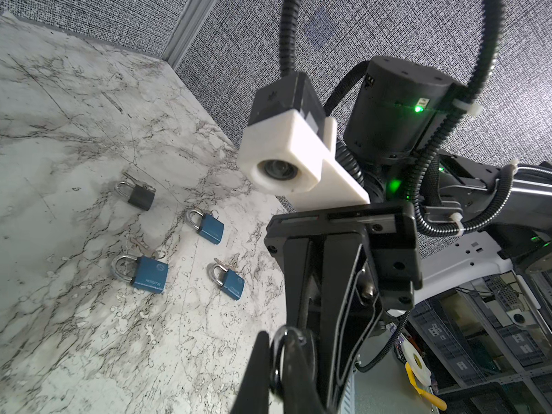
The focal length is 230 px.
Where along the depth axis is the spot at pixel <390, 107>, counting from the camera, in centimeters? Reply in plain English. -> The spot at pixel <390, 107> lies at roughly 16.6 centimeters from the camera.
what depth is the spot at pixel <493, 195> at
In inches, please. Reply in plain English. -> From where the picture was taken, the spot at pixel <493, 195> is about 9.6 inches away.
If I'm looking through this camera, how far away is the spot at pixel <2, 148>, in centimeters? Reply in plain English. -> From the viewpoint of this photo, the spot at pixel <2, 148> is 25.2 centimeters away.
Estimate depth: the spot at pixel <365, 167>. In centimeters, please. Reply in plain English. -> The spot at pixel <365, 167> lies at roughly 20.0 centimeters from the camera.
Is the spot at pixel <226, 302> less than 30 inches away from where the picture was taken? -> Yes.
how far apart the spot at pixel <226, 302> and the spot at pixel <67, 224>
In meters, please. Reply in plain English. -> The spot at pixel <226, 302> and the spot at pixel <67, 224> sit about 0.220 meters from each other.
